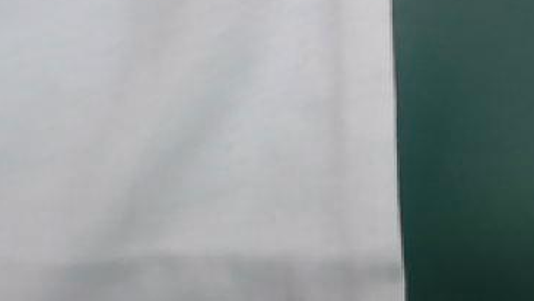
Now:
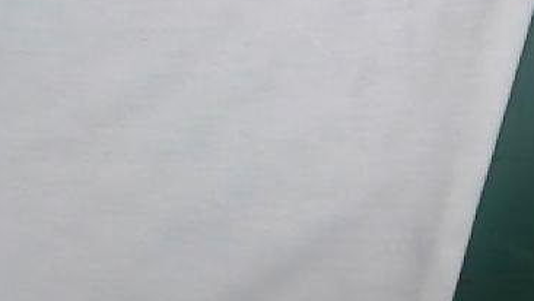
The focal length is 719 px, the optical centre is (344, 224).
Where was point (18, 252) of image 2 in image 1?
out of view
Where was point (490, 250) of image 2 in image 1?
out of view
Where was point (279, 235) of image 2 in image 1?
out of view
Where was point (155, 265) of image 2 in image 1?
out of view
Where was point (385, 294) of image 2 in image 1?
out of view
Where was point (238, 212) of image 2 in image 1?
out of view
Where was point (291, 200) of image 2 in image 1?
out of view
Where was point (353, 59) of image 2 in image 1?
out of view
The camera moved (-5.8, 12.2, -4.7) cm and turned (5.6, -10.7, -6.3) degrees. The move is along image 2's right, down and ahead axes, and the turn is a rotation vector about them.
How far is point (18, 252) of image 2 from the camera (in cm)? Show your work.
In image 1: out of view, so can't triangulate
Estimated depth: about 23.0 cm
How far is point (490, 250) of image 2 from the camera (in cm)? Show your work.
In image 1: out of view, so can't triangulate
Estimated depth: about 19.6 cm
